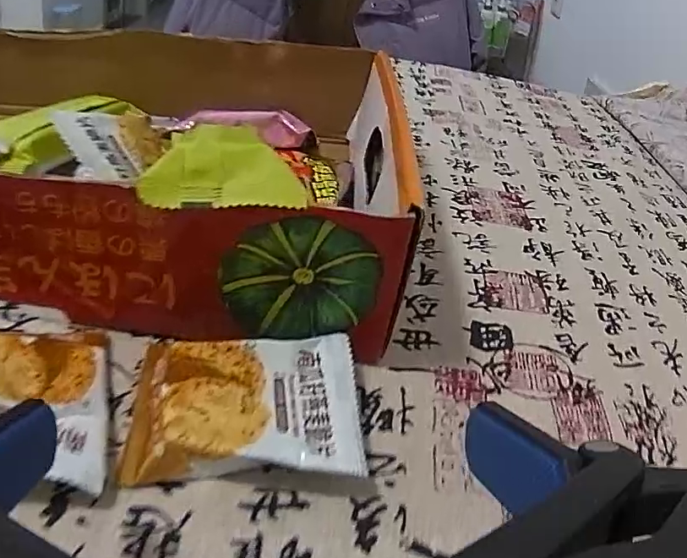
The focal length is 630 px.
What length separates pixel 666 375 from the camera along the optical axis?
0.275m

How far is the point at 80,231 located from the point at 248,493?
0.365 feet

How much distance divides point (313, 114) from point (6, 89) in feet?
0.763

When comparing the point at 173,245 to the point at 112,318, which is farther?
the point at 112,318

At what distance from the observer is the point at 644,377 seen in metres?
0.273

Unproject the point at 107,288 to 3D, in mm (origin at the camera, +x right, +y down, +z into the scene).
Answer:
(-91, 4, 232)

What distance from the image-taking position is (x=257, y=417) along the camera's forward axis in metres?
0.206

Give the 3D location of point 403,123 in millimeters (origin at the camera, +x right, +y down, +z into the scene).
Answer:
(29, -73, 292)

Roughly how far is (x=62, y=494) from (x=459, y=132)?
41.5 centimetres

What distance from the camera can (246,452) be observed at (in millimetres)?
191

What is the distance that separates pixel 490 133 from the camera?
1.673ft

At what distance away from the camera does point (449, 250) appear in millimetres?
341

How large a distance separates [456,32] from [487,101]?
634mm

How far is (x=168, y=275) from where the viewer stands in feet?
0.747

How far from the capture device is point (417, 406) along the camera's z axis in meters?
0.240

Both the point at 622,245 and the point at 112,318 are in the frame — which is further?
the point at 622,245

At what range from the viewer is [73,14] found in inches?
108.33

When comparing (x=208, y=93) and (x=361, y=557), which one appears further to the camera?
(x=208, y=93)

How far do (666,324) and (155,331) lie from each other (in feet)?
0.860

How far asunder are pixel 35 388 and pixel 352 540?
0.118 metres

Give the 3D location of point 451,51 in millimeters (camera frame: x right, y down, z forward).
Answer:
(216, -433, 1144)

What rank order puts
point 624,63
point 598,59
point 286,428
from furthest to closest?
point 598,59 > point 624,63 > point 286,428

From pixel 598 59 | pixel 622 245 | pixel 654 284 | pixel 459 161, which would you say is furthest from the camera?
pixel 598 59
